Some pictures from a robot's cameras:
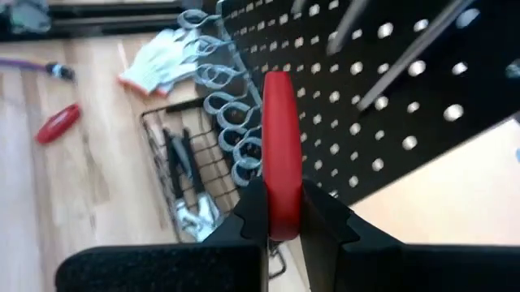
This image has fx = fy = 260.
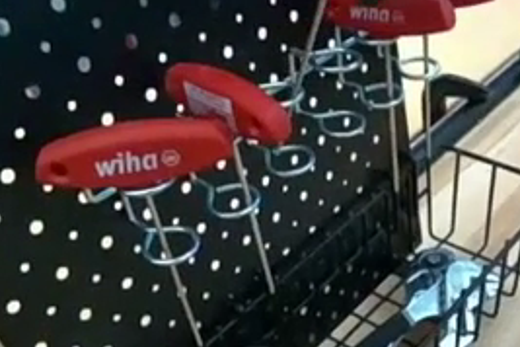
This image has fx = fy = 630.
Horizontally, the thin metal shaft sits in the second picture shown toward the left.
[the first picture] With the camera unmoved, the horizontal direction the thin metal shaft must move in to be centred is left.
